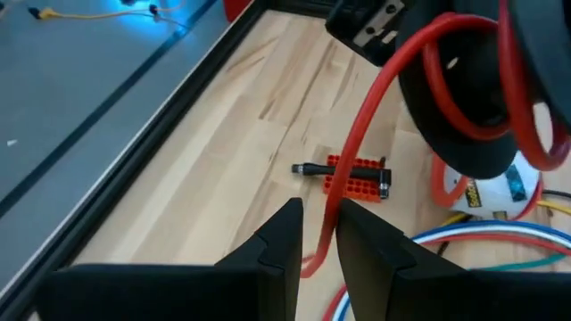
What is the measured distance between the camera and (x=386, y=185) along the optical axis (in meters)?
0.294

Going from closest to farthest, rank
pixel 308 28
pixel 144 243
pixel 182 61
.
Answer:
1. pixel 144 243
2. pixel 308 28
3. pixel 182 61

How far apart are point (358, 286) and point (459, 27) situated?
0.086 m

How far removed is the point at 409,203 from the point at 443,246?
5.2cm

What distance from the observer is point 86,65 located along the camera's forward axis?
1781 mm

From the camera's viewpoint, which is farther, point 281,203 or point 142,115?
point 142,115

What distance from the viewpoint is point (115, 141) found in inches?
56.01

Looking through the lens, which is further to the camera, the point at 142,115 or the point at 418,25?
the point at 142,115

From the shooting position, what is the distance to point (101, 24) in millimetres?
2044

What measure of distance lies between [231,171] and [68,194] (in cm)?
128.5

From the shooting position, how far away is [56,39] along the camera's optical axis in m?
1.952

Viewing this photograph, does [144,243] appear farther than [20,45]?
No

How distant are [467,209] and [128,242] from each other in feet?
1.076

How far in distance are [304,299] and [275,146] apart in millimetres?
177

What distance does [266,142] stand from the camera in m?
0.363

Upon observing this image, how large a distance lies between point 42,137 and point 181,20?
1.161m

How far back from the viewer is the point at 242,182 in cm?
33.1

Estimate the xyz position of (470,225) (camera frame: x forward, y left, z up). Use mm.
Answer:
(280, -178, -60)

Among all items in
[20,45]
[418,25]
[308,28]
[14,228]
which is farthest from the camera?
[20,45]

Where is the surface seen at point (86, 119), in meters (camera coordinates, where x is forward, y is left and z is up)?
(1.514, 1.069, 0.230)

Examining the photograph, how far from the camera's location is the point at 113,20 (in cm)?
206.2

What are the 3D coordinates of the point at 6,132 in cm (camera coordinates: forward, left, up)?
(148.0, 145.6, 16.0)

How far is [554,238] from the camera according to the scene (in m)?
0.271
